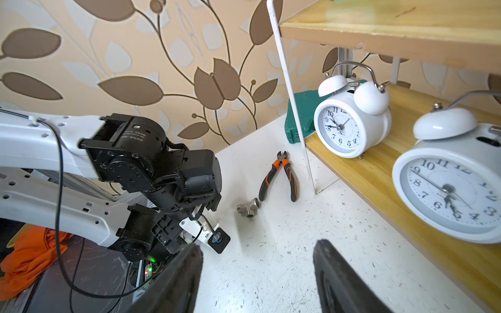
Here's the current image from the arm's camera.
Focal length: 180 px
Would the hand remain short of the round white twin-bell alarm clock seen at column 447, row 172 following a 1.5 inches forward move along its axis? yes
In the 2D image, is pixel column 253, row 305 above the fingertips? No.
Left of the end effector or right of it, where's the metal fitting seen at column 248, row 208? From what I can see, left.
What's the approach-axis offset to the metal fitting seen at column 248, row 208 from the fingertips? Estimated 0.263 meters.
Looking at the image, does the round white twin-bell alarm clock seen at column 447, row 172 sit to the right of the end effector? yes
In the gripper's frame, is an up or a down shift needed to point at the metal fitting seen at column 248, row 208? Move down.
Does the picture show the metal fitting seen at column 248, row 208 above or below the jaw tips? In the picture, the metal fitting seen at column 248, row 208 is above the jaw tips.
